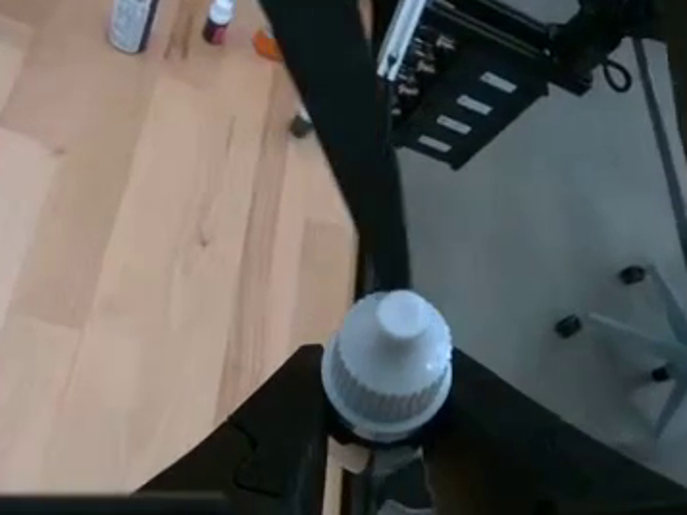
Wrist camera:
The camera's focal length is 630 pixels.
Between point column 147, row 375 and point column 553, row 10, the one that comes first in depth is point column 147, row 375.
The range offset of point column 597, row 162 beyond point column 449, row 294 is 57.9 cm.
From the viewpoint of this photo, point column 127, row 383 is 39.2 cm away.
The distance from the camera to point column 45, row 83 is 45.8 cm.
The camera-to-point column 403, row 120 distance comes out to 82.6 cm.
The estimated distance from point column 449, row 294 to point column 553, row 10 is 144.8 cm.
